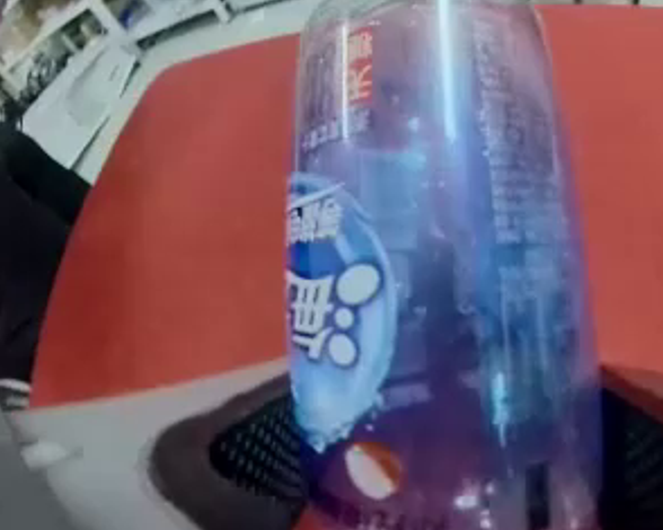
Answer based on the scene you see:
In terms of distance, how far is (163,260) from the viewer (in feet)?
0.715

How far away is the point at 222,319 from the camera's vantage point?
0.184 metres

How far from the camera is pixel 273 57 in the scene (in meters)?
0.250

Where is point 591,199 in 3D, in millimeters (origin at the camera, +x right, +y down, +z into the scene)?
(114, -26, 119)

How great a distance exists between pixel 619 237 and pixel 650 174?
0.132 feet

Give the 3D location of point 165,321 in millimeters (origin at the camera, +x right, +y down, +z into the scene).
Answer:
(-94, 33, 201)

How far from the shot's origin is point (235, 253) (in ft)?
0.636

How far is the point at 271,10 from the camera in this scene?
6.199ft

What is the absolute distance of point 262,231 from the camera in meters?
0.191

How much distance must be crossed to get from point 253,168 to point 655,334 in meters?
0.226

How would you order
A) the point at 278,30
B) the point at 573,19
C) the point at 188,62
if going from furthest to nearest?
the point at 278,30, the point at 188,62, the point at 573,19

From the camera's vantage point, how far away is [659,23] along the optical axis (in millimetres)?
119

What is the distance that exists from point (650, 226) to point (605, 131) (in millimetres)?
57

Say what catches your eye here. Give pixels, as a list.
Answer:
- bottle [440,310]

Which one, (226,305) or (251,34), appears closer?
(226,305)

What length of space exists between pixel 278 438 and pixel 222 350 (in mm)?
101

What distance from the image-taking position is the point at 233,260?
0.634 ft

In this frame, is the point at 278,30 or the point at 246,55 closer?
the point at 246,55
